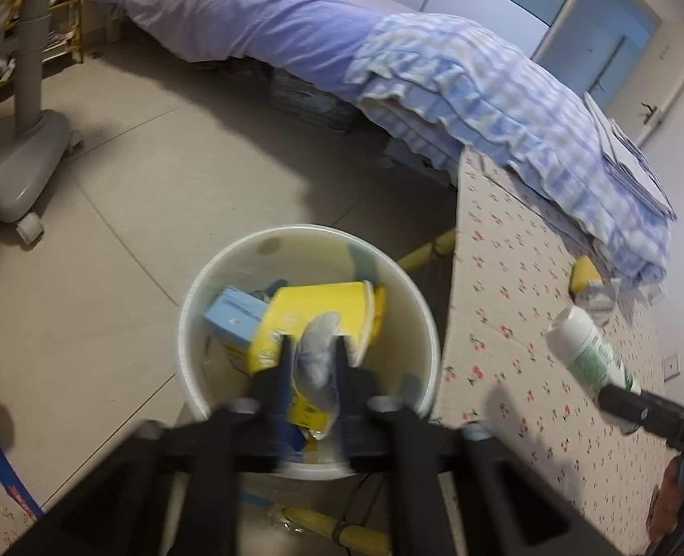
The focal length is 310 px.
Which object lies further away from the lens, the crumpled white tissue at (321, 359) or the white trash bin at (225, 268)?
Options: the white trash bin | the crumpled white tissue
the white trash bin

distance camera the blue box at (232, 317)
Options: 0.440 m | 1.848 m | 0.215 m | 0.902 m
0.215 m

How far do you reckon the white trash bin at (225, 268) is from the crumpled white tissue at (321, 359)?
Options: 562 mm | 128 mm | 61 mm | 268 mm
128 mm

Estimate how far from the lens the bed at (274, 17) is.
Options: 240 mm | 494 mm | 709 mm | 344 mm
494 mm

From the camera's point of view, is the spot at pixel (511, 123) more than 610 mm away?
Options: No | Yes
No

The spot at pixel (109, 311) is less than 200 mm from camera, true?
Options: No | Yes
No

